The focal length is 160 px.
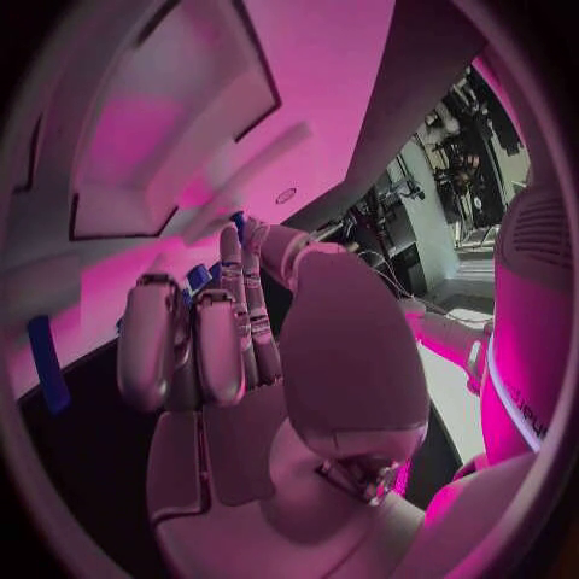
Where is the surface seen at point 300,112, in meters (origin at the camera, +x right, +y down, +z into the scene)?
(0.008, -0.075, 0.067)

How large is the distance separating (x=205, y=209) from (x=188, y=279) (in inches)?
3.73

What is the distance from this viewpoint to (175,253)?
0.390 ft

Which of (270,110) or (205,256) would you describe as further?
(205,256)

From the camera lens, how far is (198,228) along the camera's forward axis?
110mm

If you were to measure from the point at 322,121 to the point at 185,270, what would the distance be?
17.1cm

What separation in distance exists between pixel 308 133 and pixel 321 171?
7.2 cm

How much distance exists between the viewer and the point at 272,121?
0.210 ft

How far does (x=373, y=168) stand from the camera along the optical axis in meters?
0.24

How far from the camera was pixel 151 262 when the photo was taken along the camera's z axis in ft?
0.33

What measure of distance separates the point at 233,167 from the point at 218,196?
2.1cm

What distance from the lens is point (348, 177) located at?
0.736ft

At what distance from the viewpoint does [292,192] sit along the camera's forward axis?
5.98 inches

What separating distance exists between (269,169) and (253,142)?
0.03 m

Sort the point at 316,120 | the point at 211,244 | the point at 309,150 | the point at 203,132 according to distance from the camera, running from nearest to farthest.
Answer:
the point at 203,132 → the point at 316,120 → the point at 309,150 → the point at 211,244

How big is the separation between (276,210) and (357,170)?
0.15m

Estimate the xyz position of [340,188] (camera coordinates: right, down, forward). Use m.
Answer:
(0.097, -0.143, 0.260)

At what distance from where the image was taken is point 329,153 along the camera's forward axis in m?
0.12

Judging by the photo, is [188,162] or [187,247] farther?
[187,247]

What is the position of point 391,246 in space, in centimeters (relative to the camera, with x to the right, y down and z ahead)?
(93.3, -29.5, 124.8)

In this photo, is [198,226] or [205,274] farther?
[205,274]

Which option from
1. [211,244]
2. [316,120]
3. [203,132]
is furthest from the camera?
[211,244]

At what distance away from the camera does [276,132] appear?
0.07 metres
